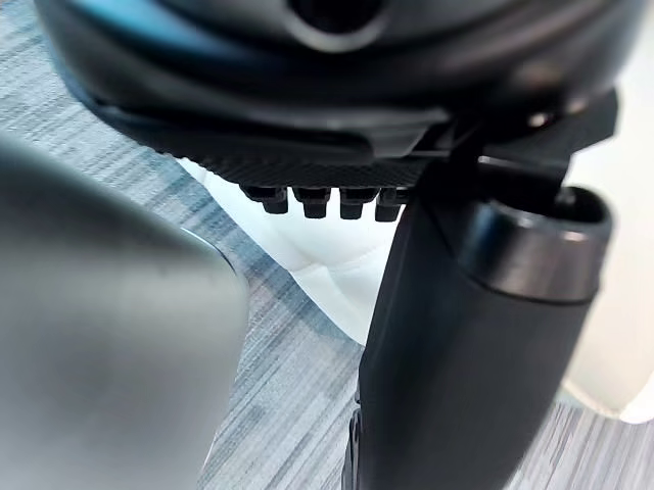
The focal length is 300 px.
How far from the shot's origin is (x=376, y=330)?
0.234 ft

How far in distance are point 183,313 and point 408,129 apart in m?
0.160

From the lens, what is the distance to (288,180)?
0.235 ft

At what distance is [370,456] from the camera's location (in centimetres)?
7.3

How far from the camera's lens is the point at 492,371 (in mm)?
50

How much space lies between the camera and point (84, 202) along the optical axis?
0.447 feet

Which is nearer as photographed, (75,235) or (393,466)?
(393,466)

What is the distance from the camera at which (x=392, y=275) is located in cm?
6.4

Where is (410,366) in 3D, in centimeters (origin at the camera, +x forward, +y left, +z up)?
(5.8, -1.3, -2.0)

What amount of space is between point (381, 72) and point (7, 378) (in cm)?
14.9

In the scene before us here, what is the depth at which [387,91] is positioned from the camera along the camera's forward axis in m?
0.040

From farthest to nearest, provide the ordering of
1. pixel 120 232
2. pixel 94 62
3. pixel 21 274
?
1. pixel 120 232
2. pixel 21 274
3. pixel 94 62

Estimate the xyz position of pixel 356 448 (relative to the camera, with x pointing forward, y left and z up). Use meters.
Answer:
(0.082, -0.004, -0.050)

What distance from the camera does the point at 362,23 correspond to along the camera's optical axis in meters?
0.035

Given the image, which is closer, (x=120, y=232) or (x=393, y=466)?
(x=393, y=466)

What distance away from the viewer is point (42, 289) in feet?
0.371

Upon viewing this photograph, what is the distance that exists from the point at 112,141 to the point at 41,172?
1.961 ft

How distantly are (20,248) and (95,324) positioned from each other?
0.126 feet

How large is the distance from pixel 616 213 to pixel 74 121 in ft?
2.847

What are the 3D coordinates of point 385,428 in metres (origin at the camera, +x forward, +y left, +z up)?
(0.066, -0.010, -0.036)

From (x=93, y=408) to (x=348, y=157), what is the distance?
0.150m

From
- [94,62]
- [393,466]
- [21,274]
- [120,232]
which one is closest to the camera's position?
[94,62]

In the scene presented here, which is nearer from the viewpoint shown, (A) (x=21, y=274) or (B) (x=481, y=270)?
(B) (x=481, y=270)
